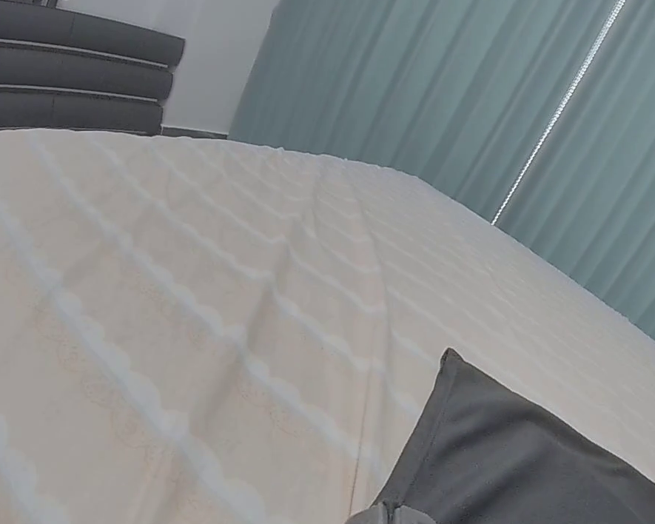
<question>Let me know whether the surface at column 553, row 217 is farther from the camera than 0.67 m. (yes/no)</question>
<answer>yes</answer>
<question>What is the distance between the camera and the surface at column 228, row 44 (meters)?</question>
<answer>2.01 m</answer>
<question>How far is the surface at column 118, row 27 from me, looking through this camera (meters)?</question>
<answer>1.55 m</answer>
